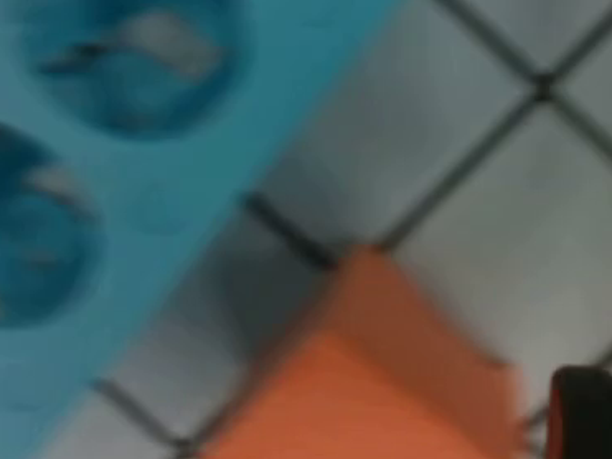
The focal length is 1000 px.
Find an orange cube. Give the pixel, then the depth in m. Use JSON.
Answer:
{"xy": [367, 449], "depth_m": 0.161}

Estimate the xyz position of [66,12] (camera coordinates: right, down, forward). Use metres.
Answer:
(-0.033, -0.031, 0.144)

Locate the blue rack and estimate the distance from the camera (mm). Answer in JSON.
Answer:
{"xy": [63, 111], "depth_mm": 139}

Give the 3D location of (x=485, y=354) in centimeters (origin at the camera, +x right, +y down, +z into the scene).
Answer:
(3.4, 2.4, 19.1)

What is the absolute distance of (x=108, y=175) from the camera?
0.141m

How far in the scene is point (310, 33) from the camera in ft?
0.423

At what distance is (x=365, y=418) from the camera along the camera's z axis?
0.524ft

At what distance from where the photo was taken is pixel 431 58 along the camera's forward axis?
17.9 cm

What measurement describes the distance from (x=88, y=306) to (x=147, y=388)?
68 millimetres

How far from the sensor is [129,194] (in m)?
0.141

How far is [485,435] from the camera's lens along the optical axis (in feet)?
0.537

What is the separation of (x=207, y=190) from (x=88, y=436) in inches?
3.90

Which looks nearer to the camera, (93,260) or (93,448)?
(93,260)

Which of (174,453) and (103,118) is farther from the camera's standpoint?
(174,453)

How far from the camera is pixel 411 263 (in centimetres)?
19.1

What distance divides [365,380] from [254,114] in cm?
4.8

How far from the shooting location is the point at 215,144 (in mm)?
136

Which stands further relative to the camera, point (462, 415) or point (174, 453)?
point (174, 453)

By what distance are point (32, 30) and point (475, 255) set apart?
9.0 centimetres
